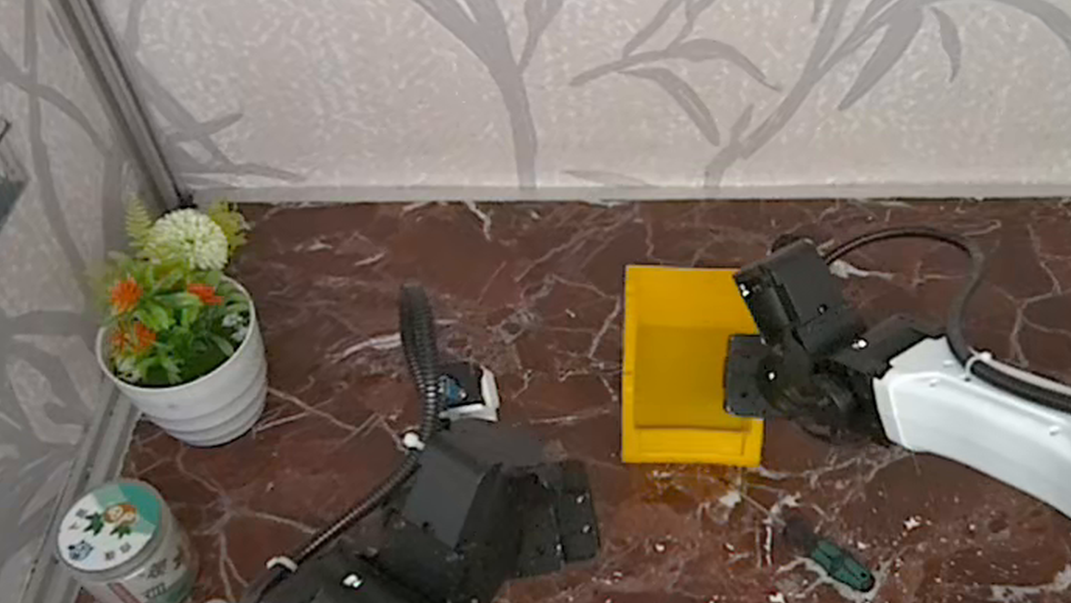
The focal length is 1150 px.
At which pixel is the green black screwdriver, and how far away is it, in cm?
(846, 561), 94.3 cm
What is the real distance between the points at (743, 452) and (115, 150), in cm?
70.8
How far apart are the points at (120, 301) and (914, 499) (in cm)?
67.8
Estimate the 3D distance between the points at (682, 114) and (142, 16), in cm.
53.5
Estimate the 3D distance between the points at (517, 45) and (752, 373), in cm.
43.8
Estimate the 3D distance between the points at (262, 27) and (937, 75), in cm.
67.2
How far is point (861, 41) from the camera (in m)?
1.141
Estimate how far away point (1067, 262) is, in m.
1.181
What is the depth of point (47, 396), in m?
1.051
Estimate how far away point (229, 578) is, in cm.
95.7
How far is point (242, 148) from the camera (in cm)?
123.0
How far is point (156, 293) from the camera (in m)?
0.924
